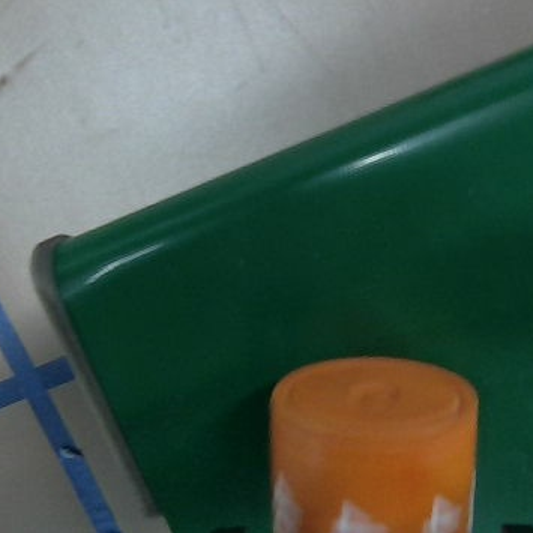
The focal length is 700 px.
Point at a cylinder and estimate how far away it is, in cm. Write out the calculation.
Position in the image: (374, 434)
Opposite edges: (274, 514), (470, 514)
Size in pixels = 470 - 274 = 196 px
Physical size ≈ 4.1 cm
Depth = focal length · physical size / size in pixels = 700 · 4.1 / 196 = 14.6 cm
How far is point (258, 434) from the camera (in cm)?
18.4
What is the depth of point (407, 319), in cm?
17.2
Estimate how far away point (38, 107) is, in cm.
24.5
